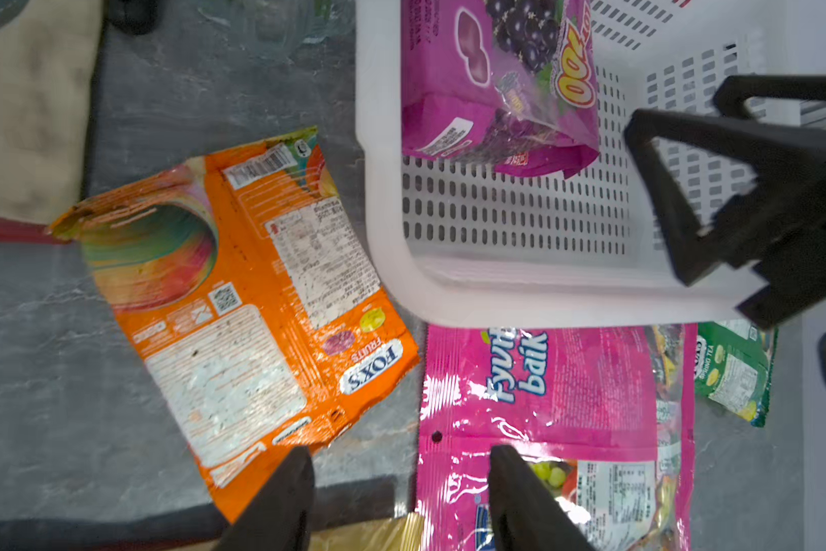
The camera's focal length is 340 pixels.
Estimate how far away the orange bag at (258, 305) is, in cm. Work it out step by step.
Physical size ≈ 16.1 cm
Edges: (176, 166), (336, 436)
Size in the image = √((336 − 176)² + (436 − 166)²) = 314 px
Distance = focal length × physical size / size in the image = 340 × 16.1 / 314 = 17.4 cm
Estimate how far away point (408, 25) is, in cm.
17.2
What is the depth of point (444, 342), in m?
0.240
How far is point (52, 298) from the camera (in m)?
0.164
